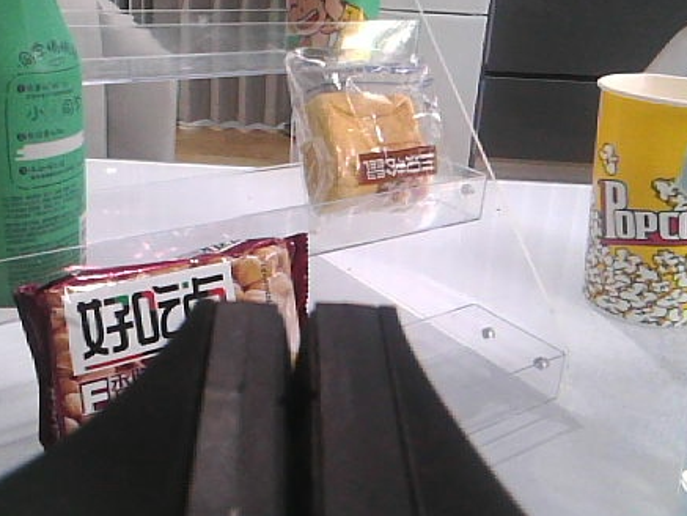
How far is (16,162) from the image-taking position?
330mm

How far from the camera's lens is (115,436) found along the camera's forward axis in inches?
3.12

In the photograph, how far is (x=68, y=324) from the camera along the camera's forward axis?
0.32 meters

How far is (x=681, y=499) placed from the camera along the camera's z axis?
0.43 metres

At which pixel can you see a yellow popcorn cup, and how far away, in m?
(657, 192), 0.567 m

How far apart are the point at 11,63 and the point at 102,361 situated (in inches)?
5.21

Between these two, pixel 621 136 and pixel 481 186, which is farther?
pixel 621 136

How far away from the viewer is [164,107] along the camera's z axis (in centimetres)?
140.0

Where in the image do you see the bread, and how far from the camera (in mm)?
(367,139), 470 mm

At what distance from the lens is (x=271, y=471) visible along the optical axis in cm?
7.8

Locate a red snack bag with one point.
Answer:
[170, 312]

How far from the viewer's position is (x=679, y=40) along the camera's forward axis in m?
1.62

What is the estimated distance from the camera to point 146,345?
1.118ft

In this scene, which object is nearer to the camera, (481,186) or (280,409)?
(280,409)

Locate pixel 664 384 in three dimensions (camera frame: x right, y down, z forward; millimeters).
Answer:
(211, 82, 539)

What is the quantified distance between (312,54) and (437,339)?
0.23 m

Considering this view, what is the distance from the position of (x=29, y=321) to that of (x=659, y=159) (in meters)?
0.44

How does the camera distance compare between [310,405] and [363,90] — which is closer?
[310,405]

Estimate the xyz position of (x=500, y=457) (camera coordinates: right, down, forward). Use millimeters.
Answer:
(87, 110, 454)

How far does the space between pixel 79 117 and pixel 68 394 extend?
0.413 feet
